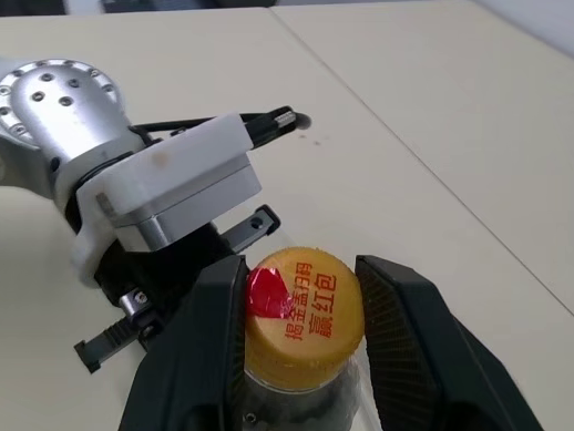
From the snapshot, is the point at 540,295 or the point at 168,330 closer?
the point at 168,330

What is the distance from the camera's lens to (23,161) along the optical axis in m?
0.183

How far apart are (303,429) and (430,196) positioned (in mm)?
273

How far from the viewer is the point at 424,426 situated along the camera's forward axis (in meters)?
0.064

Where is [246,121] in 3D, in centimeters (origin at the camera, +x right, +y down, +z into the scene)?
(-1.6, -3.6, 16.9)

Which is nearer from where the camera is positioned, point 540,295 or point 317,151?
point 540,295

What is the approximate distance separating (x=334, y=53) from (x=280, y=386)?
1.689ft

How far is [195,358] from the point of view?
0.207 ft

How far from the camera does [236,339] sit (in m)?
0.069

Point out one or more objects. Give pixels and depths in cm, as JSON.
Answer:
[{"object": "round orange-yellow cap", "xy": [305, 307], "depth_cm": 8.9}]

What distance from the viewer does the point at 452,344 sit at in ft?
0.221

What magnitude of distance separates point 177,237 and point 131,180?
0.90 inches

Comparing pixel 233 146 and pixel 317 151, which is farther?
pixel 317 151

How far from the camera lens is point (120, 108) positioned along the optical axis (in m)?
0.197

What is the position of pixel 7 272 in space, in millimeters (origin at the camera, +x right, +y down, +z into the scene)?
(-175, 35, 258)

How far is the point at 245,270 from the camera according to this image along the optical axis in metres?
0.093

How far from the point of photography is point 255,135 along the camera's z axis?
15.4cm

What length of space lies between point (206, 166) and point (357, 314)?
2.52 inches
